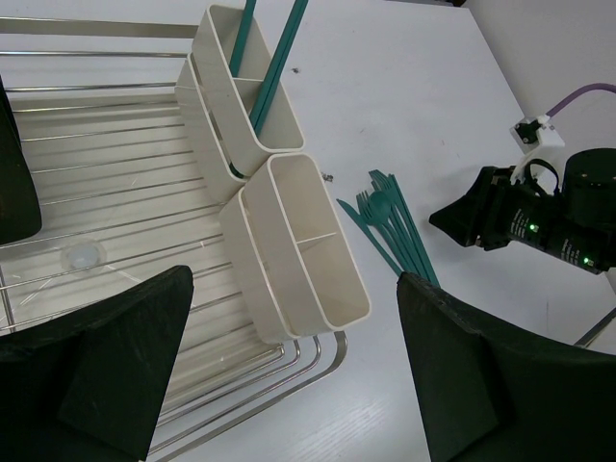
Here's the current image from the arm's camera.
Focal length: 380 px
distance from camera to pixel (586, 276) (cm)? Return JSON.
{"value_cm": 71.5}
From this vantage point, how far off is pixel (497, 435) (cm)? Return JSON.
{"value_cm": 7.2}
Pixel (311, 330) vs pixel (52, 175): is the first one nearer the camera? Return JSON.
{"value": true}
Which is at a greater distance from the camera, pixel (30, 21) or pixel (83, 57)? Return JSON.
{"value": "pixel (83, 57)"}
